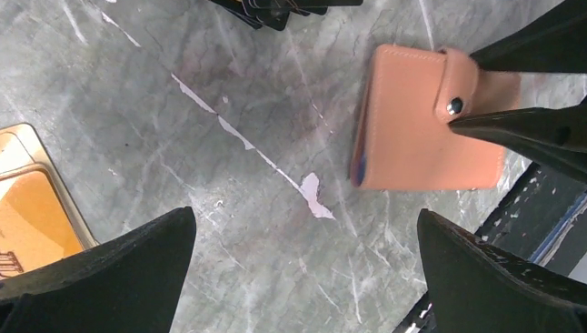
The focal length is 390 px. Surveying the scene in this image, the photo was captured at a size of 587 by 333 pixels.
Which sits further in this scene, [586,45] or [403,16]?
[403,16]

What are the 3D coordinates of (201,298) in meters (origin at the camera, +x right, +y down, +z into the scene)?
(-0.048, 0.070, 0.210)

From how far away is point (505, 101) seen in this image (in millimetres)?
231

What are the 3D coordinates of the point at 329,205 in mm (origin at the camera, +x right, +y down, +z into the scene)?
(21, 22, 223)

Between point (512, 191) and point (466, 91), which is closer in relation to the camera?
point (466, 91)

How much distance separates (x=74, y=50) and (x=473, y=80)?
198 millimetres

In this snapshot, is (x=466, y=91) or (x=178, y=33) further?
(x=466, y=91)

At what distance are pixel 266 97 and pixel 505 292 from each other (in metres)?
0.143

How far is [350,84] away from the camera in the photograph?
0.207 metres

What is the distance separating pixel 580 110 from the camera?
0.140 meters

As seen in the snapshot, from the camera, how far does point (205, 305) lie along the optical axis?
212mm

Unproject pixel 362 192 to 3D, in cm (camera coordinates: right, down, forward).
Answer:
(4.1, 1.5, 22.9)

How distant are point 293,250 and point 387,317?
96 mm

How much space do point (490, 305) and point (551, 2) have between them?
24.4 cm

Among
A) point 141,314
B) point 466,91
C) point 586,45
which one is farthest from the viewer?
point 466,91

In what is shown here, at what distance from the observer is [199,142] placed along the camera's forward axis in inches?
7.39

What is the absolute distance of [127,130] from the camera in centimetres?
17.5

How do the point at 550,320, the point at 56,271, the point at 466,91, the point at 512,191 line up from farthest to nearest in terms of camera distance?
the point at 512,191
the point at 466,91
the point at 56,271
the point at 550,320

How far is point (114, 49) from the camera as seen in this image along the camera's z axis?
0.543ft

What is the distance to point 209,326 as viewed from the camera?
216mm

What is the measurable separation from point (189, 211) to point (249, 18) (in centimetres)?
8.9

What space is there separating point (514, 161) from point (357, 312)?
0.153m

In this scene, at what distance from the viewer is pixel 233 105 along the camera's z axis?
0.188 metres
